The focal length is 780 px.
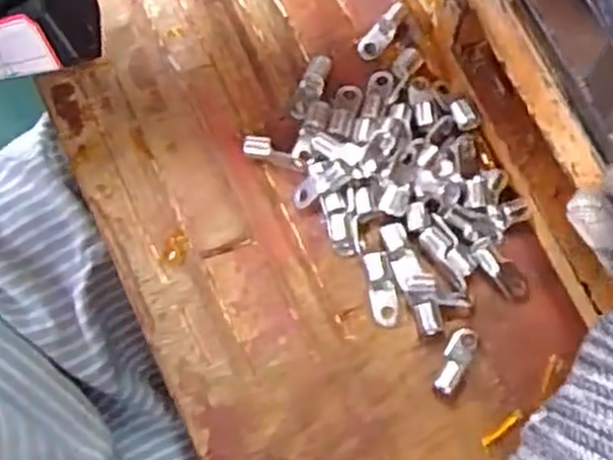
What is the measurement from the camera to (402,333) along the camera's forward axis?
348 millimetres

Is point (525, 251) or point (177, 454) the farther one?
point (177, 454)

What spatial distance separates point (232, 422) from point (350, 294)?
76mm

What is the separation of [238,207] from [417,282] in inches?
3.59

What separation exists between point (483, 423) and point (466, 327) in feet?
0.137

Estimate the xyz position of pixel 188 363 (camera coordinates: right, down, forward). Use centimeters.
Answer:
(-5.2, 5.9, 34.4)

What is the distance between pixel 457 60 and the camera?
376mm

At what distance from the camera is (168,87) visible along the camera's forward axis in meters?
0.388

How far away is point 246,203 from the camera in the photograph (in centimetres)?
36.9

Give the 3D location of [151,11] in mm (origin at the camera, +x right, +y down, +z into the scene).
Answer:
(-80, -113, 404)

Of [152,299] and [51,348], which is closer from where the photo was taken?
[152,299]

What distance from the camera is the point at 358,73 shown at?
15.40 inches

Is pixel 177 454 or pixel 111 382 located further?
pixel 177 454

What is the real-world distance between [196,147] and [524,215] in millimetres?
158

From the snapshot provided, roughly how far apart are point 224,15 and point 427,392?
0.704 ft

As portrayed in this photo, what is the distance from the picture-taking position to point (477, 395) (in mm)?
338

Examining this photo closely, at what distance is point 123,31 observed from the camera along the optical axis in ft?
1.312

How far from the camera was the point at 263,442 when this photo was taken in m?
0.332

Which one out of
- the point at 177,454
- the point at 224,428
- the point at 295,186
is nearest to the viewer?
the point at 224,428

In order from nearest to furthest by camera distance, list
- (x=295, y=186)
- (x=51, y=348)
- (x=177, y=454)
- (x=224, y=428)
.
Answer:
1. (x=224, y=428)
2. (x=295, y=186)
3. (x=51, y=348)
4. (x=177, y=454)

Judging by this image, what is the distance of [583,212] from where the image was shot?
0.765ft

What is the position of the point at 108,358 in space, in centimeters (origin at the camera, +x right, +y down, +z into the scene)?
(-12.0, 7.8, 47.5)

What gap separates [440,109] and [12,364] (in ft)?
0.921
